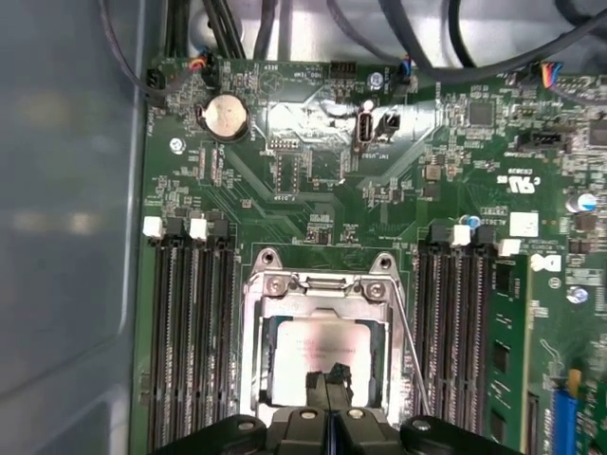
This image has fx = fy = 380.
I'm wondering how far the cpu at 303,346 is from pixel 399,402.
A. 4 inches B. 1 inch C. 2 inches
C.
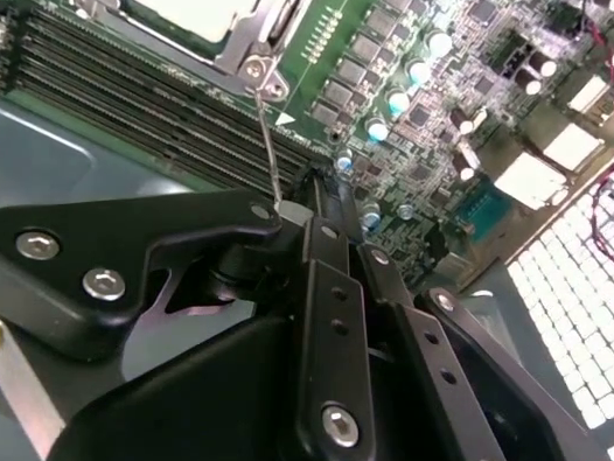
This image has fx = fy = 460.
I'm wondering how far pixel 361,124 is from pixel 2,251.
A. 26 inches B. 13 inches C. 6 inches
C.
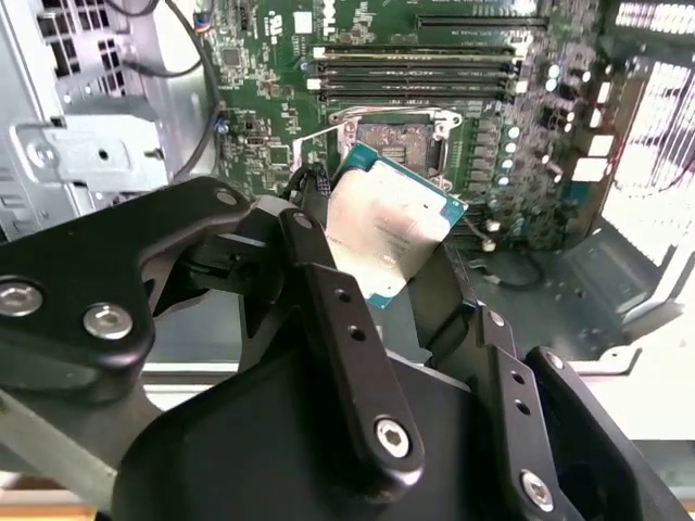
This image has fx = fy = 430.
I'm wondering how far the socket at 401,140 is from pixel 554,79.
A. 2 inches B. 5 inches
B.
